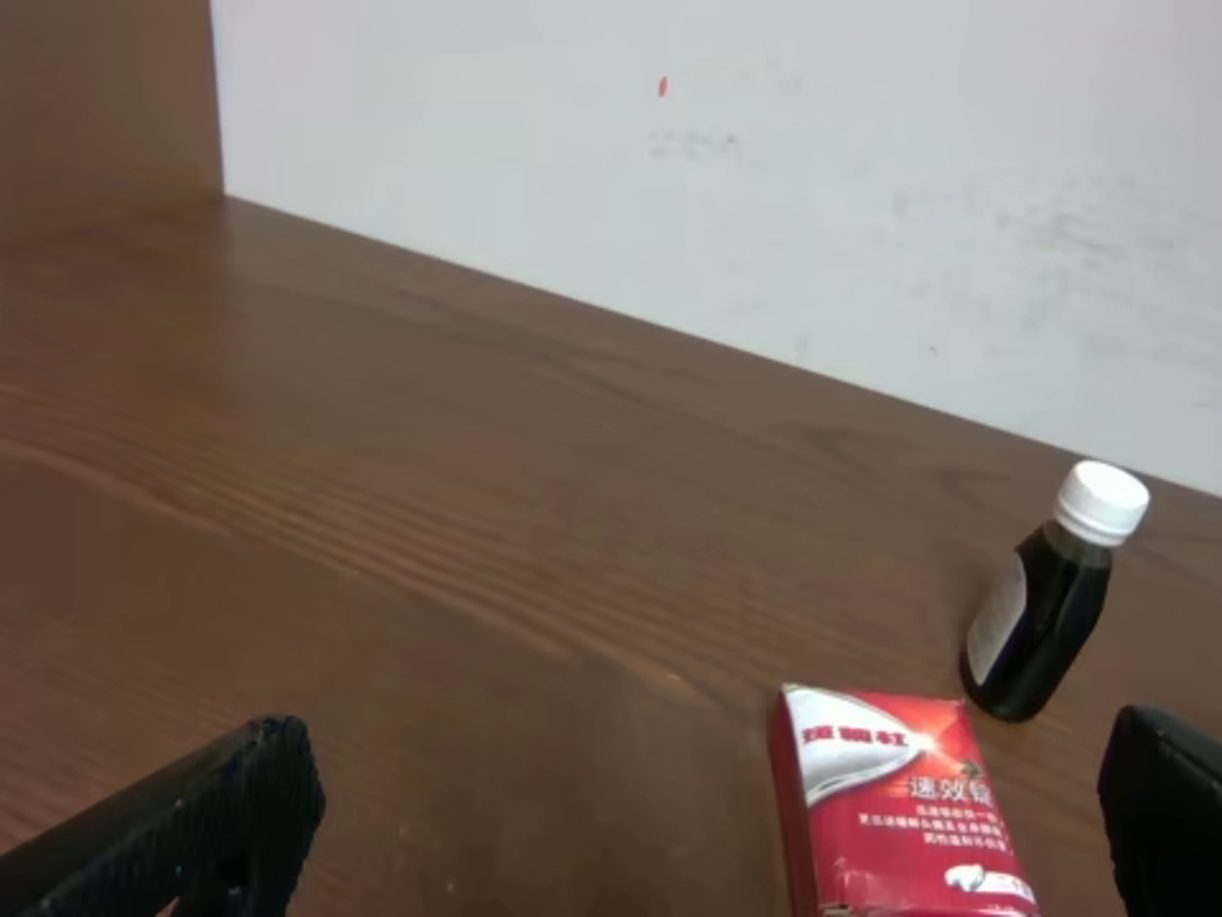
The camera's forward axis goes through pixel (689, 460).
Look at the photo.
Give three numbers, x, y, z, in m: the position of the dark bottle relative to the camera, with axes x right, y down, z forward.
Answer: 0.141, 0.058, 0.328
